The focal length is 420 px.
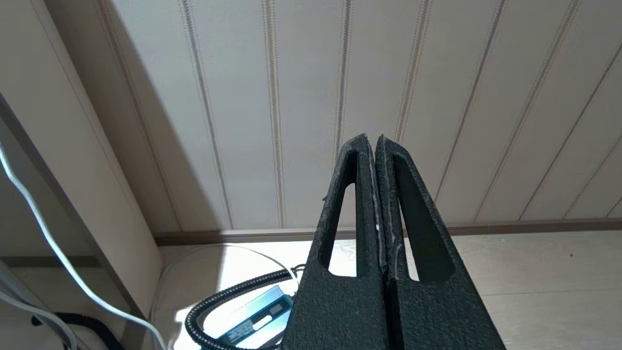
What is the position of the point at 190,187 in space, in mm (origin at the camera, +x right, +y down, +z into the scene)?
(-243, 24, 873)

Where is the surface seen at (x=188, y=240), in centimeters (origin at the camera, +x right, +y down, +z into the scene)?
(-28.3, 15.2, 100.4)

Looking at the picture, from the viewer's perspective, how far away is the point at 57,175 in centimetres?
59.1

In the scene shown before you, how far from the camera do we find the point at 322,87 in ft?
2.29

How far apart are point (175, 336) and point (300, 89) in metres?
0.56

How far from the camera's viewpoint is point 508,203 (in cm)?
91.8

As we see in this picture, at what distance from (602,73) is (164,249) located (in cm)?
95.3

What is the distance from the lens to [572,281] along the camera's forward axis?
0.88m

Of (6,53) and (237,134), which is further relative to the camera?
(237,134)

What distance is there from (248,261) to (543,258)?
0.66 metres

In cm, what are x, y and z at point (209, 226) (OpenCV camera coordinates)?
(-22.8, 11.5, 97.0)

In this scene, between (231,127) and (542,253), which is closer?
(231,127)

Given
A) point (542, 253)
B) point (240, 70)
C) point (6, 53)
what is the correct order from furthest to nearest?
point (542, 253)
point (240, 70)
point (6, 53)

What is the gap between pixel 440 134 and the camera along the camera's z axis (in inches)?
30.44

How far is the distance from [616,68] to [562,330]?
0.52 metres

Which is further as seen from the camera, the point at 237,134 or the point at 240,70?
the point at 237,134

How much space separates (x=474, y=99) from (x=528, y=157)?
0.671ft

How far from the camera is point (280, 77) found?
0.68 metres

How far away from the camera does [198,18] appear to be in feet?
2.00

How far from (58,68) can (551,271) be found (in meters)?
1.00

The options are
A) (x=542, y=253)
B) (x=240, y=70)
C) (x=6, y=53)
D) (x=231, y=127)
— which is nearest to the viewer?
(x=6, y=53)

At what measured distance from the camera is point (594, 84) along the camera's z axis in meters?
0.69

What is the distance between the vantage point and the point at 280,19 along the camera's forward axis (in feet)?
2.00
